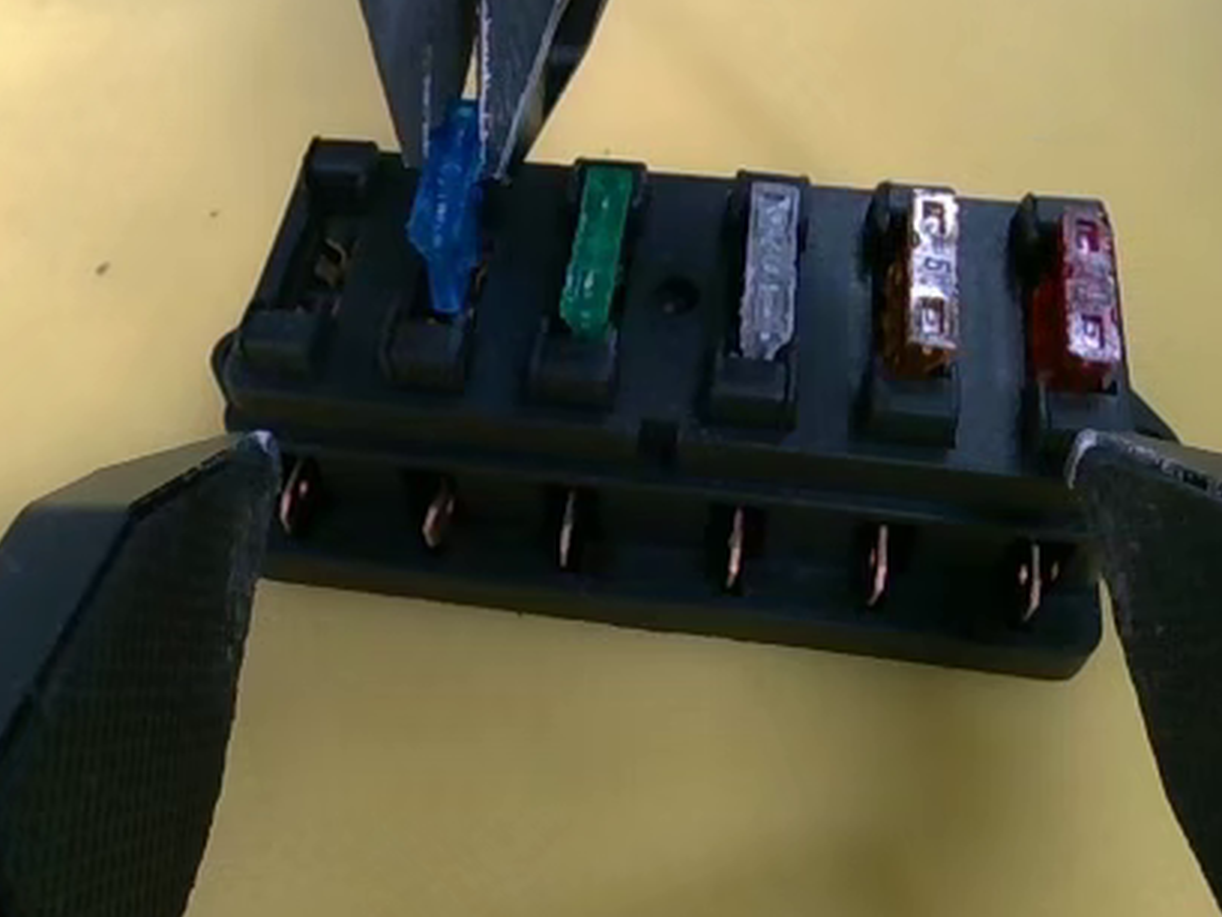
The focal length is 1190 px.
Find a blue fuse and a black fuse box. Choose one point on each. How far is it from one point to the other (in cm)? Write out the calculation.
Blue fuse: pixel (444, 223), depth ~ 11.3 cm
Black fuse box: pixel (489, 457), depth ~ 11.8 cm
Gap in the image plane ~ 2.3 cm
Depth gap = 11.8 - 11.3 = 0.5 cm
Total distance = sqrt(gap in the image plane**2 + depth gap**2) = sqrt(2.3**2 + 0.5**2) = 2.4 cm
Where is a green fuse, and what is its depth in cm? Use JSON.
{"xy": [591, 289], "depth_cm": 11.4}
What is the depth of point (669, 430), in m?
0.115
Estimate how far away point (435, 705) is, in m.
0.128
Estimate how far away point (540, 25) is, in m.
0.110
